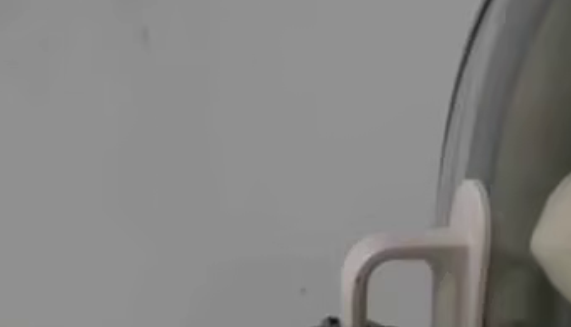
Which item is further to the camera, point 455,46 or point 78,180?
point 78,180

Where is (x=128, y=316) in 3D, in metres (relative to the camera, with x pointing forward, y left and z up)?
(0.515, 0.146, -0.142)

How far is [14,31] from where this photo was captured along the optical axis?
502 millimetres

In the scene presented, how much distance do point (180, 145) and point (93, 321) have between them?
0.186 metres

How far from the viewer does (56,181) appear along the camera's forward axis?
0.510 meters

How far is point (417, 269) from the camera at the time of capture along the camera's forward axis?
1.607ft

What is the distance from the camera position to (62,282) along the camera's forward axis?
0.517 m

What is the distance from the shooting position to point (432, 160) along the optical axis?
1.578 feet

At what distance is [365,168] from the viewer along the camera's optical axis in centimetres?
48.6

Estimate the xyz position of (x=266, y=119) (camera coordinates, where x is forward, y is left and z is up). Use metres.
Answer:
(0.489, 0.016, 0.037)

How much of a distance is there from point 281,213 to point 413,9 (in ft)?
0.690

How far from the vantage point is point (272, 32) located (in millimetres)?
482

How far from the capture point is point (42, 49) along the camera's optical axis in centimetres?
50.1

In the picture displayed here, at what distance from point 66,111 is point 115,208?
0.312 ft

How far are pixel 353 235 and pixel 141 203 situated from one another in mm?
193

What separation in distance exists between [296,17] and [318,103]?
74mm

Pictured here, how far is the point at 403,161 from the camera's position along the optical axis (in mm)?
483

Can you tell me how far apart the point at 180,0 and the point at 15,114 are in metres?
0.179

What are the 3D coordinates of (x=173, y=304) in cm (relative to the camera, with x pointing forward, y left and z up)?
(51.0, 10.3, -13.1)
